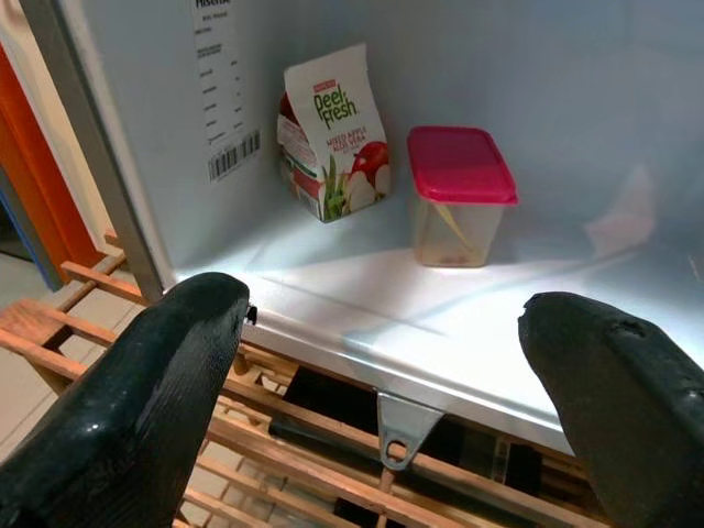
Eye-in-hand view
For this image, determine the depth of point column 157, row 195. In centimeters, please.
26.2 centimeters.
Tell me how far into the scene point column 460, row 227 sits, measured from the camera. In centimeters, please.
28.5 centimeters.
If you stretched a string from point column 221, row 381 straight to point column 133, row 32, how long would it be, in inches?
7.8 inches.
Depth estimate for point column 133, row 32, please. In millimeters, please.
214 millimeters.
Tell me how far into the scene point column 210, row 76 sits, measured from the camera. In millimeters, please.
271 millimeters.
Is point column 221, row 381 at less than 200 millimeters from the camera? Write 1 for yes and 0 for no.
1
